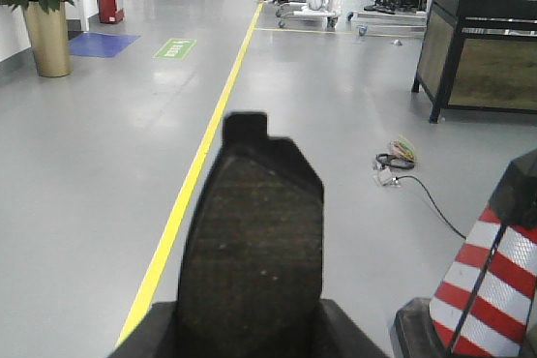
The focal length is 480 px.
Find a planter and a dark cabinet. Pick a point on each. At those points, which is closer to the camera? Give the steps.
Planter: at (51, 33), depth ≈ 345.0 cm
Dark cabinet: at (491, 49), depth ≈ 278.5 cm
Comparison: 278.5 < 345.0
Closer: dark cabinet
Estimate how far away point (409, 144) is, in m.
2.548
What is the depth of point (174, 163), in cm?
245.1
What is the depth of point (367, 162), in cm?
253.6
